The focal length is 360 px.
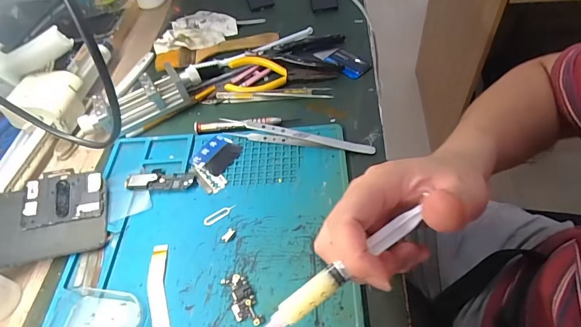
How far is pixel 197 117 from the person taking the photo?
0.418 metres

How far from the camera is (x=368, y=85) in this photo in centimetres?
41.6

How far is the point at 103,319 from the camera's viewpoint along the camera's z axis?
11.12 inches

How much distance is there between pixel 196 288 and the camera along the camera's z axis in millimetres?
293

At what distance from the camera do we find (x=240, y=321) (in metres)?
0.273

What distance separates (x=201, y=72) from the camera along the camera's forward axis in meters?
0.454

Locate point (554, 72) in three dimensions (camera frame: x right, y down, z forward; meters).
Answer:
(0.253, -0.087, 0.350)

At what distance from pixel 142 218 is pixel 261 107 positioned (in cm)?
17.3

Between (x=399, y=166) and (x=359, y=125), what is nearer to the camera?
(x=399, y=166)

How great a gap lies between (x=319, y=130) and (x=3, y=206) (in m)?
0.305

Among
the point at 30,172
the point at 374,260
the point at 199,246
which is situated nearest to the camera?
the point at 374,260

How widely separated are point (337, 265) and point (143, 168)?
0.245 metres

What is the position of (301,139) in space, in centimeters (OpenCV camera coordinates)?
(1.1, -2.4, 36.5)

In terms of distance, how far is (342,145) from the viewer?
36.0cm

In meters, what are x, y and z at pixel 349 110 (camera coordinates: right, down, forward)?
(0.064, -0.057, 0.394)

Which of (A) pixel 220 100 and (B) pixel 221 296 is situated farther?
(A) pixel 220 100

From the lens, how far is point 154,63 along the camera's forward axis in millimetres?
488

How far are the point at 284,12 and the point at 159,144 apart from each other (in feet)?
0.891

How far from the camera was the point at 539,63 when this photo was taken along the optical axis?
0.380m

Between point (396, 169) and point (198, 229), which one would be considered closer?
point (396, 169)

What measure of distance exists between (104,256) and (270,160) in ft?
0.566

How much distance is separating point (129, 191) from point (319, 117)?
20.8 cm

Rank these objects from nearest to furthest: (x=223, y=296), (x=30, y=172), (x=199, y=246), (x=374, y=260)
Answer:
1. (x=374, y=260)
2. (x=223, y=296)
3. (x=199, y=246)
4. (x=30, y=172)
